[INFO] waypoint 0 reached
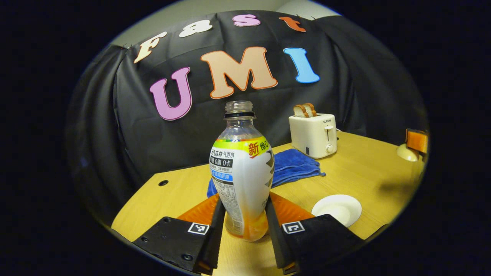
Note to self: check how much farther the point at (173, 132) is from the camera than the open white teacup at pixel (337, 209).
About 426 mm.
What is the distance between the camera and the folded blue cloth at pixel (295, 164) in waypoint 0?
About 332 mm.
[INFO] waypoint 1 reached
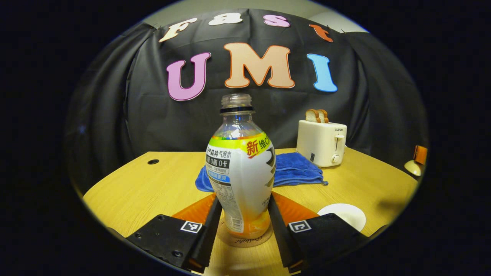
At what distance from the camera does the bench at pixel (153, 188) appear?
About 232 mm.
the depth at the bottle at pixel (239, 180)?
About 83 mm.
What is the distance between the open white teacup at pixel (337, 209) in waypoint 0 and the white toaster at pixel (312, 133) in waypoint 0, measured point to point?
About 284 mm.
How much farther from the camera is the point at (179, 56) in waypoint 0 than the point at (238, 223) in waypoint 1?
344 mm.
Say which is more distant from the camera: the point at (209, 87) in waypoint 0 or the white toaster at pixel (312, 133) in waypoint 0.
The point at (209, 87) in waypoint 0.
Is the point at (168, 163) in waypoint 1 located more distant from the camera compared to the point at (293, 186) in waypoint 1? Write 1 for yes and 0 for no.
1
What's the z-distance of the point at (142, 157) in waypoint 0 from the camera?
About 532 mm.
